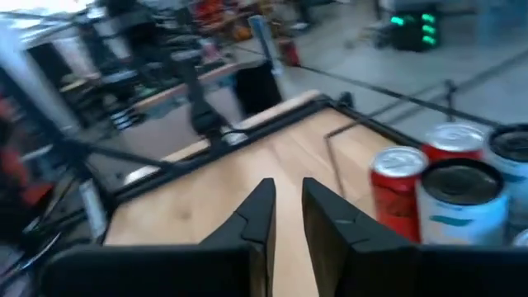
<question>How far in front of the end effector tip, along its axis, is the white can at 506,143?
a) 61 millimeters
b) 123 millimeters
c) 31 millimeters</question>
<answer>b</answer>
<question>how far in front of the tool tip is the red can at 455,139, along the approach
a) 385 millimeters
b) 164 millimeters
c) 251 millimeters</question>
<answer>b</answer>
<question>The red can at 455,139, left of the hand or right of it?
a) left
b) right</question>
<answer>b</answer>
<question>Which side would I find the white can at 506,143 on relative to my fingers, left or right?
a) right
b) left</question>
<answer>a</answer>
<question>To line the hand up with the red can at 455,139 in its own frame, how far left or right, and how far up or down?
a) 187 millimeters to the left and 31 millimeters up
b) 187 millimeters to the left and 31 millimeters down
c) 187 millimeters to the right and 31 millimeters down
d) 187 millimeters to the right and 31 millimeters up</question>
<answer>c</answer>
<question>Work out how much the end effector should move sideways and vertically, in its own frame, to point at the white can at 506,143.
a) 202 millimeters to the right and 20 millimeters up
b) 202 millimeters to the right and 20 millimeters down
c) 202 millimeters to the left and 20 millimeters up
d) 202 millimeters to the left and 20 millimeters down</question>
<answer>b</answer>
